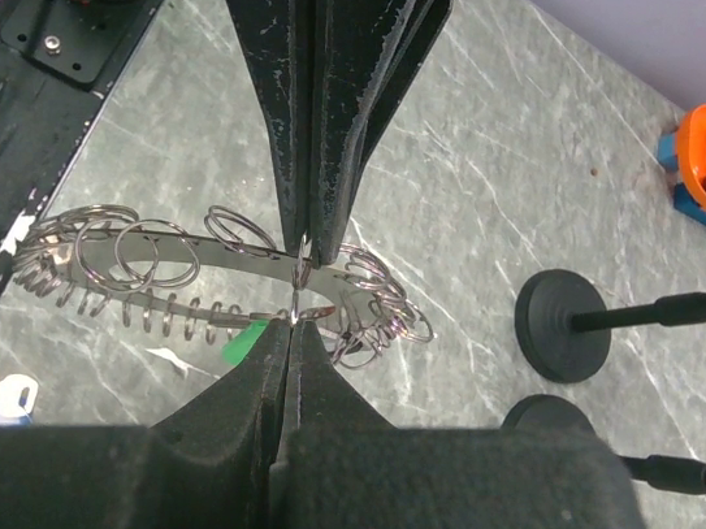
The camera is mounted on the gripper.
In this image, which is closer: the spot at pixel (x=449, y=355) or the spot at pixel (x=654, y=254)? the spot at pixel (x=449, y=355)
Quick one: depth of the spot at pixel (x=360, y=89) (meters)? 0.110 m
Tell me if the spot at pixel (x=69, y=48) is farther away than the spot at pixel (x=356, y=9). yes
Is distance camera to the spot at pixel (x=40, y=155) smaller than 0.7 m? yes
